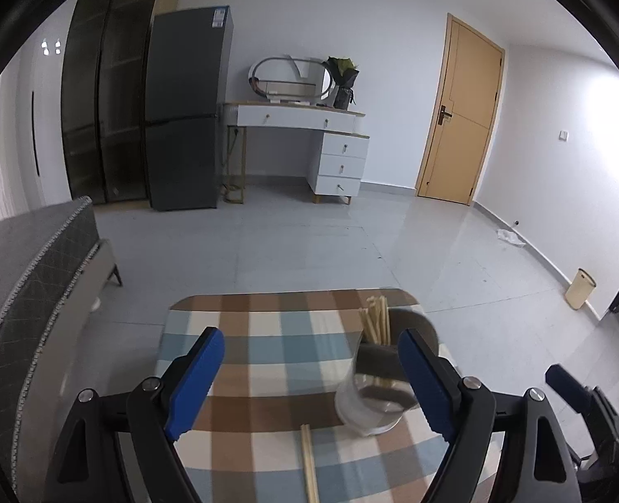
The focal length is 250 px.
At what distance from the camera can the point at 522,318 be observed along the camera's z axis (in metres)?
1.065

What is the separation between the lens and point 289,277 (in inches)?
45.88

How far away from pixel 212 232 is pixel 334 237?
716 millimetres

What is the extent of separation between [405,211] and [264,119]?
1.363m

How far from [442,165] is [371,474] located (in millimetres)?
2793

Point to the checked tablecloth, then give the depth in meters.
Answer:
(269, 344), 0.447 meters

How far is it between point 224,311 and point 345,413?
315 mm

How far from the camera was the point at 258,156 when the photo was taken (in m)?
2.027

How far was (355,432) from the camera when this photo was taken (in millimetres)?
316

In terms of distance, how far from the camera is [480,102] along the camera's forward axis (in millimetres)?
1958

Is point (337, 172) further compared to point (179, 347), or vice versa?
point (337, 172)

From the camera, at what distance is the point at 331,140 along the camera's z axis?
160.3 centimetres

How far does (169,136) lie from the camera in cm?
129.1

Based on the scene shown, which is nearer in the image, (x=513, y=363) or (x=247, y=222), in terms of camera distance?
(x=513, y=363)

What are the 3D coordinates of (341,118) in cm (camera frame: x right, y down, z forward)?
(20.7, -88.6, 151.6)

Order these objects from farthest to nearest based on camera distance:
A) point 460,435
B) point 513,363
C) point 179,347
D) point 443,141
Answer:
point 443,141
point 513,363
point 179,347
point 460,435

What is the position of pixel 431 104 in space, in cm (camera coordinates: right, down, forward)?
(116.8, -143.6, 195.3)

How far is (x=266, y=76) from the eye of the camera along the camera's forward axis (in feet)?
5.229
